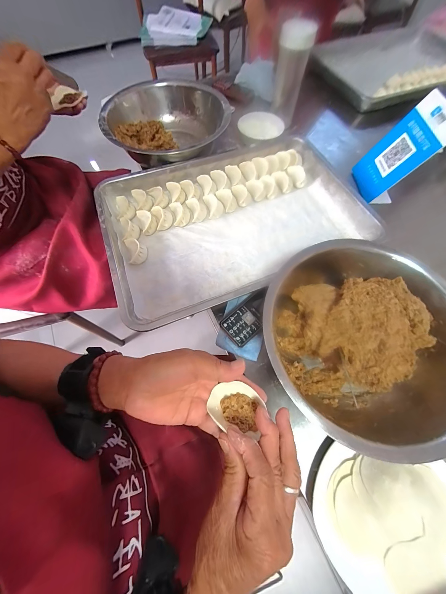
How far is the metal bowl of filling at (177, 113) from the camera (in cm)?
51.9
